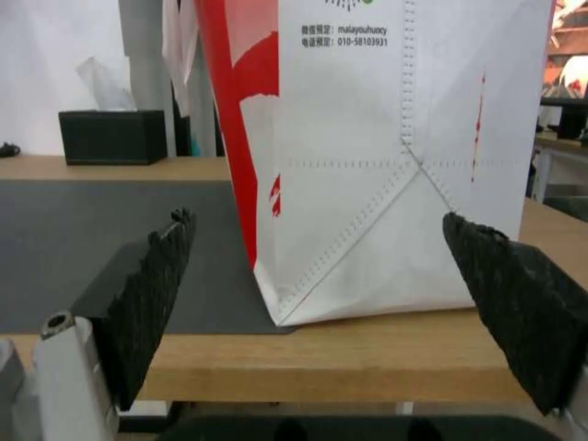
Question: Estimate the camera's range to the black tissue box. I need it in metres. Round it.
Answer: 0.70 meters.

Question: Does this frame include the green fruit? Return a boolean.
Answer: false

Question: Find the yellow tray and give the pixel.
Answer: I don't see a yellow tray.

